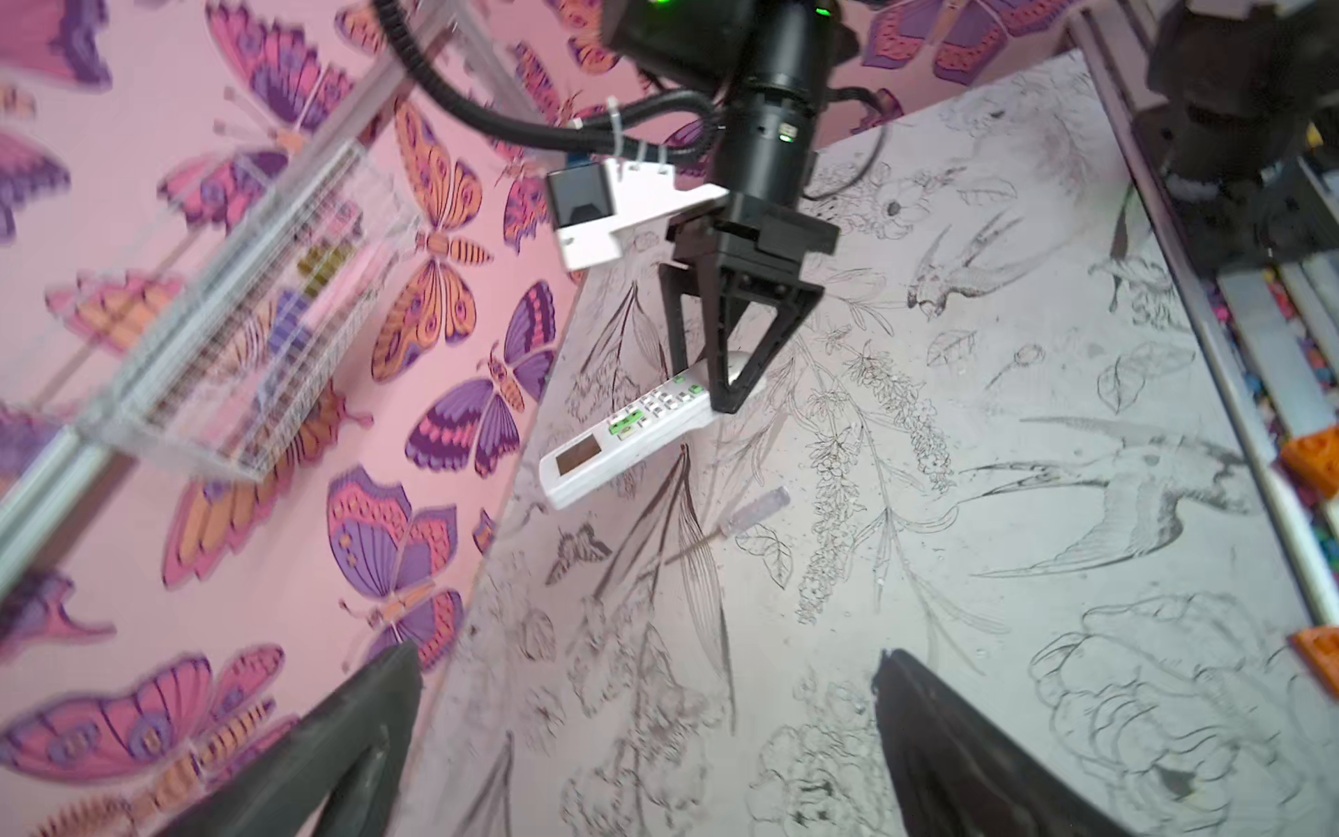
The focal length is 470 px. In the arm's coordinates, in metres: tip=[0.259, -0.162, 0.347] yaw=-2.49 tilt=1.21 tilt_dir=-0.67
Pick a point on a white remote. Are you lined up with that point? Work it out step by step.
White remote: at (671, 411)
Spot straight below the gripper: (913, 766)
Offset right in the picture ≈ -0.043 m
Offset up in the picture ≈ 0.150 m
Picture right, in the arm's axes = (cos(yaw), sin(yaw)) = (cos(-2.49), sin(-2.49)) = (-0.795, -0.606)
Picture up, in the arm's axes = (-sin(yaw), cos(yaw)) = (0.606, -0.795)
Move = offset right × picture right + offset up × picture up = -0.043 × (-0.795, -0.606) + 0.150 × (0.606, -0.795) = (0.125, -0.093) m
Target = tip + move = (0.259, -0.162) + (0.125, -0.093) = (0.384, -0.255) m
Distance to move = √(0.125² + (-0.093)²) = 0.156 m
Lined up (within 0.02 m)? 0.156 ≥ 0.02, so no
